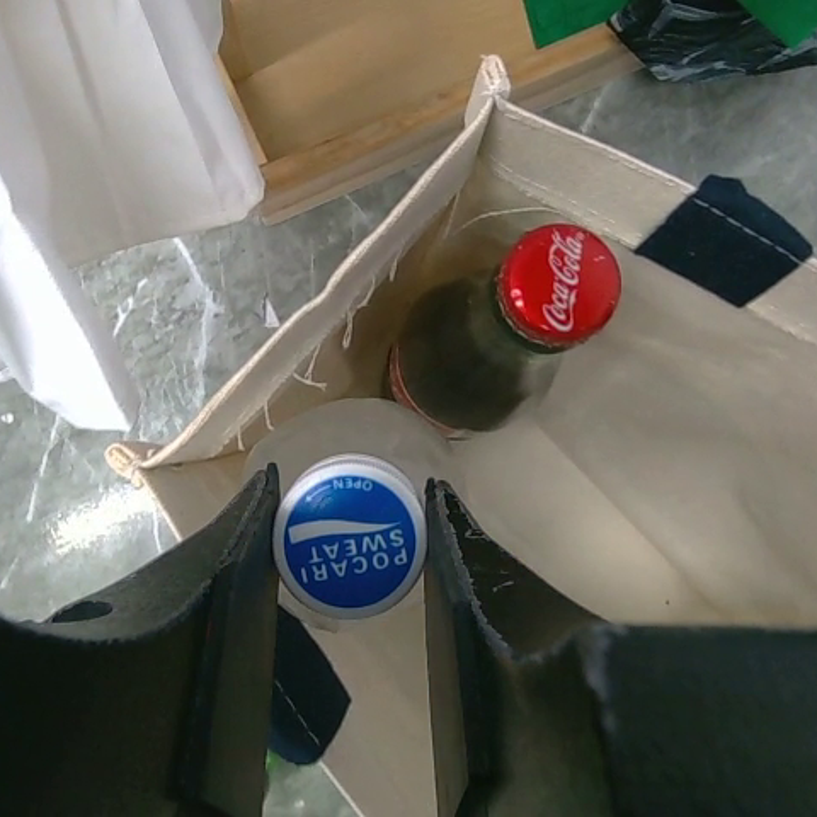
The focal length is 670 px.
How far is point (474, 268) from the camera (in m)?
0.224
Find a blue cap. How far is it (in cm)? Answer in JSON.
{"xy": [349, 535], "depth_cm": 10.7}
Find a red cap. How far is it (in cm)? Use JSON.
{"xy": [557, 285], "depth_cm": 14.6}
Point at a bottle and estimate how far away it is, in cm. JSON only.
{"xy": [482, 336], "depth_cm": 19.0}
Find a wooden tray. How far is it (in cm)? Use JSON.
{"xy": [349, 89], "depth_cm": 43.3}
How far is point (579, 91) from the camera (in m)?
0.436
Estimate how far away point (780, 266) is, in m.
0.176
